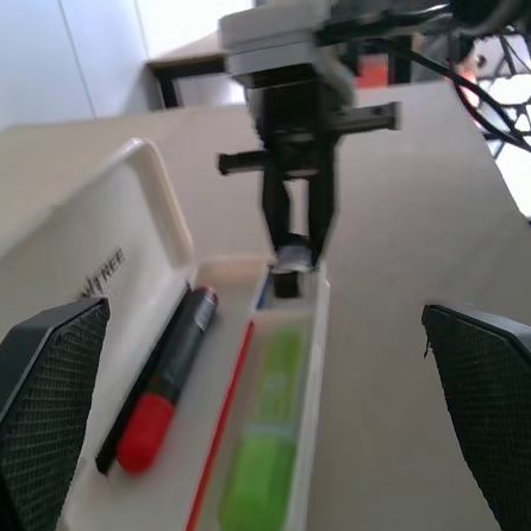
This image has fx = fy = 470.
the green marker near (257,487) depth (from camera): 0.17 meters.
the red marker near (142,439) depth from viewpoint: 0.19 meters.
